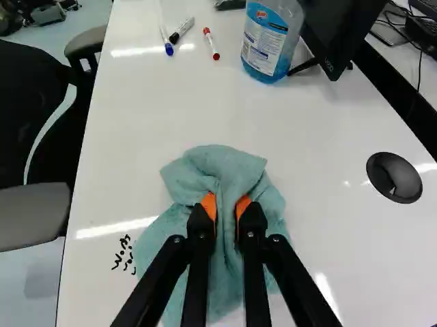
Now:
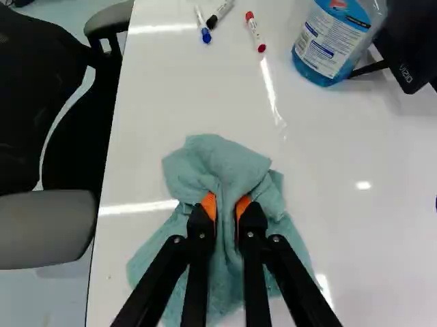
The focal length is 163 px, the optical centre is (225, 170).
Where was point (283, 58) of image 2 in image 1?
[235, 64]
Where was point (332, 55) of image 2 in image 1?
[267, 56]
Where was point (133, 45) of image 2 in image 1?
[106, 61]
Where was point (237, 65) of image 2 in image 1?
[195, 71]
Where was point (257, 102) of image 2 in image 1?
[211, 99]
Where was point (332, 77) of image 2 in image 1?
[271, 74]
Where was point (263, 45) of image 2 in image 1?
[217, 54]
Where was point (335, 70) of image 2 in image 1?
[272, 68]
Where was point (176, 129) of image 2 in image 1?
[142, 125]
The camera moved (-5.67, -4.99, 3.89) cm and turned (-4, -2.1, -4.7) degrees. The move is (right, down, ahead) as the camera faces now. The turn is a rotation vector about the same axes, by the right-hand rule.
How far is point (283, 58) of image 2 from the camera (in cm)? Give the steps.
Match in image 1: (235, 64)
Lens distortion: small
Without the rotation = (235, 64) rotated by (4, 2.1, 4.7) degrees = (251, 48)
Parallax in x = 251 - 283 = -32 px
Pixels from centre = 251 - 225 = 26 px
Depth = (focal length * move right - pixels from centre * move ahead) / parallax = (163 * (-5.67) - 26 * 3.89) / (-32) = (-924.21 - 101.14) / (-32) = -1025.35 / (-32) = 32.0 cm
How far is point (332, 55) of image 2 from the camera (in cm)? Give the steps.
Match in image 1: (267, 56)
Lens distortion: small
Without the rotation = (267, 56) rotated by (4, 2.1, 4.7) degrees = (286, 41)
Parallax in x = 286 - 332 = -46 px
Pixels from centre = 286 - 225 = 61 px
Depth = (focal length * move right - pixels from centre * move ahead) / parallax = (163 * (-5.67) - 61 * 3.89) / (-46) = (-924.21 - 237.29) / (-46) = -1161.5 / (-46) = 25.2 cm
